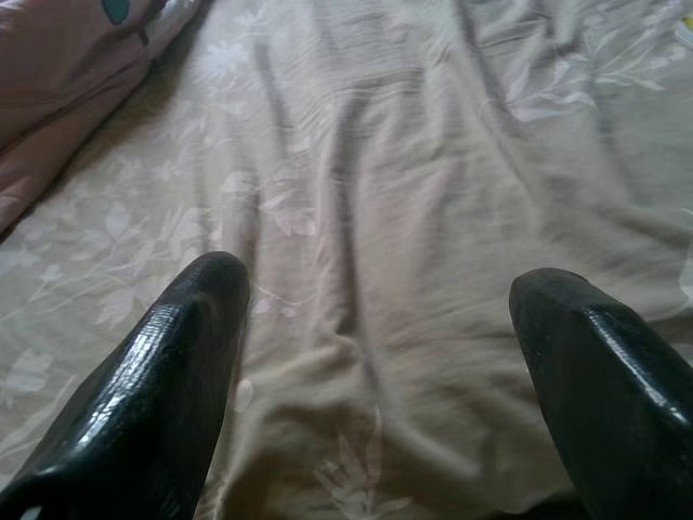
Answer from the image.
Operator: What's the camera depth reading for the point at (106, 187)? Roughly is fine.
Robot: Approximately 0.45 m.
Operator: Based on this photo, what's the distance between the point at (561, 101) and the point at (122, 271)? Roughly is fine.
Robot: Somewhere around 0.39 m.
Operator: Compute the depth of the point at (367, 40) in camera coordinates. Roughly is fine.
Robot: About 0.47 m from the camera.
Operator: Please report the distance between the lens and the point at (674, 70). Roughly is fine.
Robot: It's roughly 0.34 m from the lens.
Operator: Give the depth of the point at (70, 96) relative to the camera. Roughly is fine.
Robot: 0.48 m or so.
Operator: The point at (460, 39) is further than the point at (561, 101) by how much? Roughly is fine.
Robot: 0.08 m behind.
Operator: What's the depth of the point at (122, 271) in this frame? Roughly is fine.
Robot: It's roughly 0.37 m from the lens.
